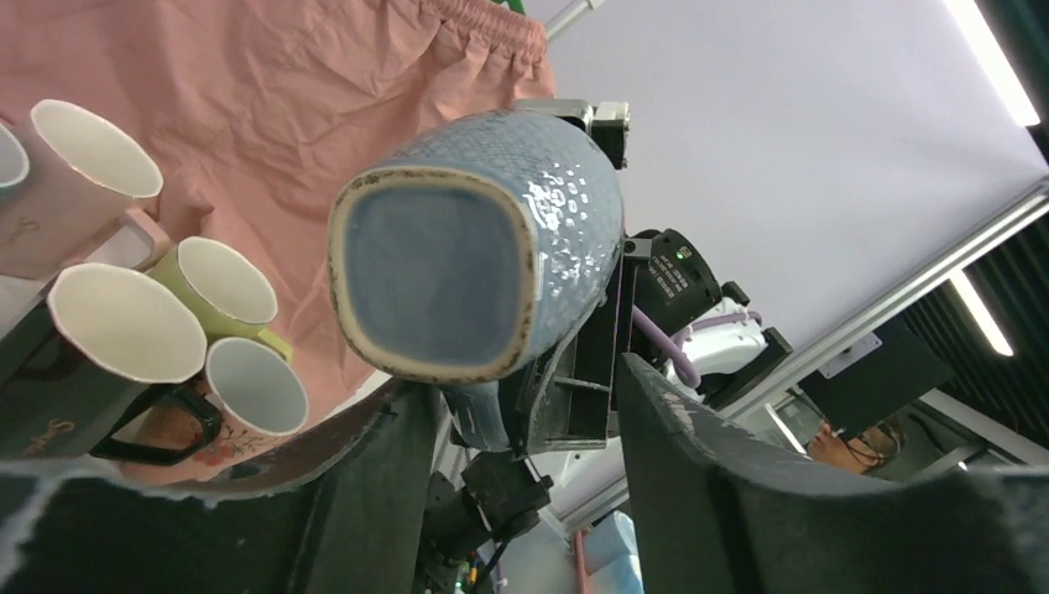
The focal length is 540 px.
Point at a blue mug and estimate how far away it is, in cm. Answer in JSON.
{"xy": [475, 228], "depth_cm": 9.4}
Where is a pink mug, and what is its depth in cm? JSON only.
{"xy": [89, 185], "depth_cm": 34.1}
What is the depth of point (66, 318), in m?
0.265
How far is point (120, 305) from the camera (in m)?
0.308
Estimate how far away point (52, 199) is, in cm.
34.0
